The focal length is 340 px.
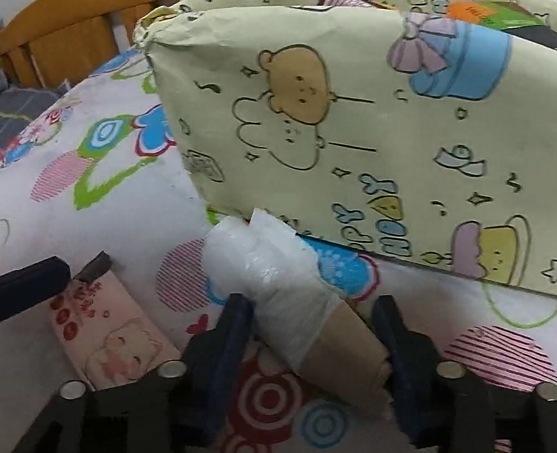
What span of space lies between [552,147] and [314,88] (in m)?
0.067

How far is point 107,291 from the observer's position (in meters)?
0.137

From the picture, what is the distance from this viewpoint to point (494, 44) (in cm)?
5.7

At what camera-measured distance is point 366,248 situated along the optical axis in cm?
13.2

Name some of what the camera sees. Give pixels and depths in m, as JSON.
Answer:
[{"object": "yellow cartoon-print box", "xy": [425, 150], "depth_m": 0.087}, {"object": "cardboard core", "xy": [314, 327], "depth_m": 0.104}]

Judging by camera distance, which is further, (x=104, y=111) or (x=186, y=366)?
(x=104, y=111)

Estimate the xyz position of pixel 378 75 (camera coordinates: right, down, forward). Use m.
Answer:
(0.024, -0.037, 0.075)

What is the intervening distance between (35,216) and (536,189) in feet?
0.866

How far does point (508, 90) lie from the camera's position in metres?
0.062

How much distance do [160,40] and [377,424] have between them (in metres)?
0.141

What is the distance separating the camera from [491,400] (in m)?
0.064

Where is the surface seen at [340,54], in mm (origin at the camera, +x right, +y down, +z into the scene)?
(14, -42, 75)

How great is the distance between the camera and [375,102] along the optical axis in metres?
0.082

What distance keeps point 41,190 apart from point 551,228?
292 mm

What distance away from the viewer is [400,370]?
0.081 m

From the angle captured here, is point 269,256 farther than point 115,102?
No

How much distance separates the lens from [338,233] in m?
0.131
